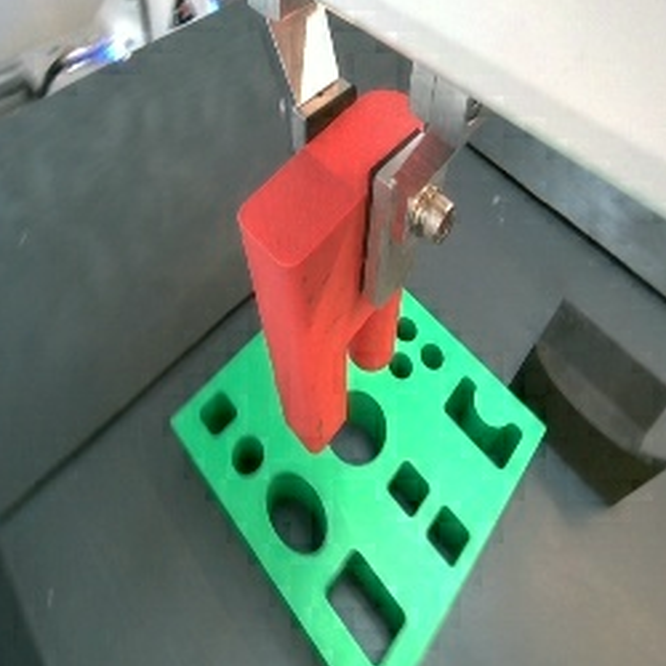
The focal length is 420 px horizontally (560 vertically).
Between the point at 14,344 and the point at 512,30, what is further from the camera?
the point at 14,344

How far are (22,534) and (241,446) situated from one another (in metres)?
0.197

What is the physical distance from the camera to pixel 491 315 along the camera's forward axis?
1.567 feet

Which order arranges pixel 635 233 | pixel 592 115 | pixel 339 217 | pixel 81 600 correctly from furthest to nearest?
pixel 635 233, pixel 81 600, pixel 339 217, pixel 592 115

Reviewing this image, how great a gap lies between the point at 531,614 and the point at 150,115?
472 millimetres

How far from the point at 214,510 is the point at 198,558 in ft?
0.105

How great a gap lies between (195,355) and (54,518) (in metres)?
0.163

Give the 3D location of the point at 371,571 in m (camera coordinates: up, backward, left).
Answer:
(-0.134, -0.311, -0.029)

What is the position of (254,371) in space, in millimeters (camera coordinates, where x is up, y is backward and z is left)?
(-26, -373, 71)

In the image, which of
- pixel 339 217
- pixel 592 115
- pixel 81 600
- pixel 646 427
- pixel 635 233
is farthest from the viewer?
pixel 635 233

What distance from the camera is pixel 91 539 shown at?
1.147 feet

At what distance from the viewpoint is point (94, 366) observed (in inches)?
14.91

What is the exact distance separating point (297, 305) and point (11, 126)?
13.29 inches

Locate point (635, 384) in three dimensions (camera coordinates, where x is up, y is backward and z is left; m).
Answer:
(-0.037, -0.398, -0.287)

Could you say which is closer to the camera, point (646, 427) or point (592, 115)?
point (592, 115)

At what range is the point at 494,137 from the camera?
0.603 metres

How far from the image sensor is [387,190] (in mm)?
117

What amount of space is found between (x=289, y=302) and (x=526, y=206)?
1.740 feet

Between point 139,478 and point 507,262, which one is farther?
point 507,262

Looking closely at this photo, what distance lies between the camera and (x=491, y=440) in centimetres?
37.6

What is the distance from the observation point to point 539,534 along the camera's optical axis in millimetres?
373

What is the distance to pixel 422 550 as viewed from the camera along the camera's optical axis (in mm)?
314

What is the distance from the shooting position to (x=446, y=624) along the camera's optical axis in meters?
0.337
